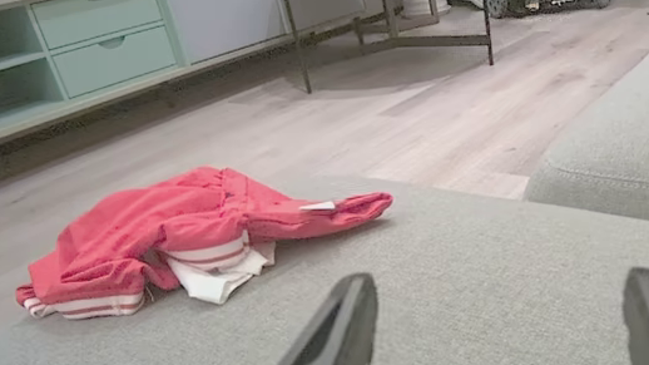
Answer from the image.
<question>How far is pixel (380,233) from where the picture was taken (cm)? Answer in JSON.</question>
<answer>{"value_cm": 50.2}</answer>
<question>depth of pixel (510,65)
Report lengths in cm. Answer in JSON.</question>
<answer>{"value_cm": 238.3}</answer>
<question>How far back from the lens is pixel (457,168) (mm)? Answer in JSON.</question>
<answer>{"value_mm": 1559}</answer>
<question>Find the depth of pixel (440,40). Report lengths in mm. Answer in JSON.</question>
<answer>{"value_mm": 2720}</answer>
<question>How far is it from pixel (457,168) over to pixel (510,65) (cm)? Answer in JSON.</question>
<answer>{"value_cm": 100.5}</answer>
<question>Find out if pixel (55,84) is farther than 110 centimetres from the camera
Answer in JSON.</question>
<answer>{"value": true}</answer>
